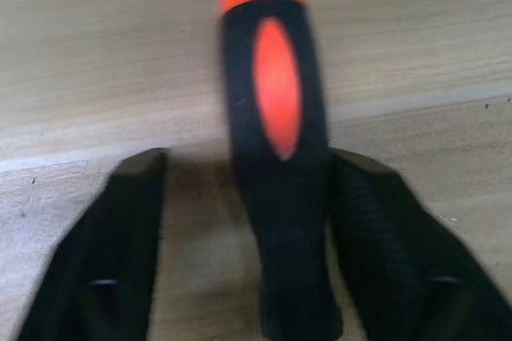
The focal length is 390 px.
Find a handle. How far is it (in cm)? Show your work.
Location: (277, 182)
Opposite edges: (232, 166), (329, 155)
Size in pixels = sqrt((329 - 232)^2 + (166 - 155)^2) = 98 px
Physical size: about 2.3 cm
Distance = focal length * physical size / size in pixels = 390 * 2.3 / 98 = 9.2 cm
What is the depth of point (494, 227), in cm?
10.6
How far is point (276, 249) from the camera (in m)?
0.089
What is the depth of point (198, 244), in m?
0.103
